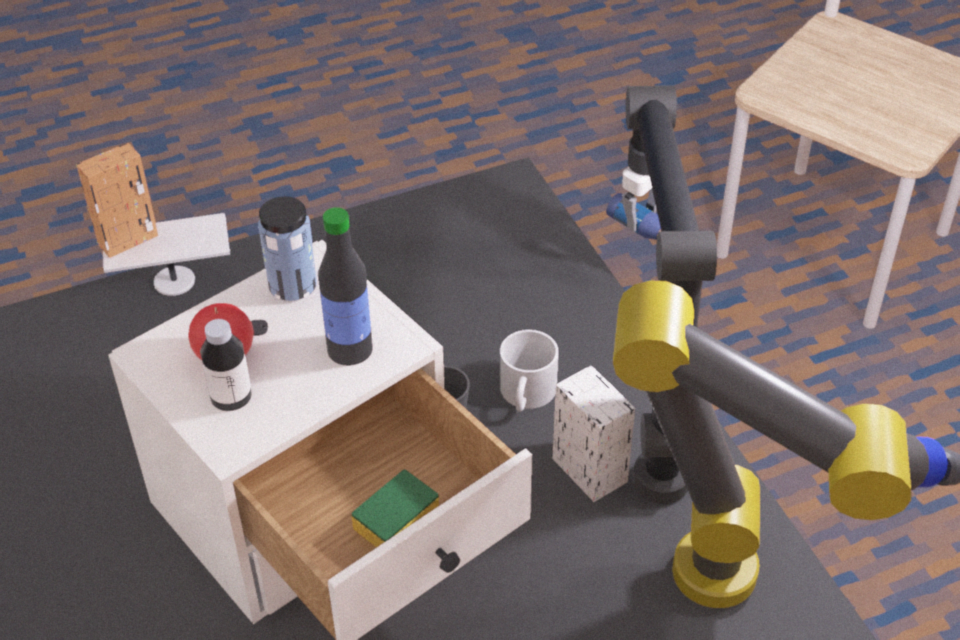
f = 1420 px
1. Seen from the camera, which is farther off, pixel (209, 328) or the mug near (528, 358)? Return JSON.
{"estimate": "mug near (528, 358)"}
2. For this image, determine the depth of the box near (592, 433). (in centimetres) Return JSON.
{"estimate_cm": 197}
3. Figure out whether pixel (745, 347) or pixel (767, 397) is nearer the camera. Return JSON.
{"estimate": "pixel (767, 397)"}
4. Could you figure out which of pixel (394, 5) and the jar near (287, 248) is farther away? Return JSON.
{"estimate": "pixel (394, 5)"}
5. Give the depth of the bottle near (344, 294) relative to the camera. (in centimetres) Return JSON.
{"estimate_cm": 174}
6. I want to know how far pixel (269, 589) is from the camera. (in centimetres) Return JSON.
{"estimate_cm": 188}
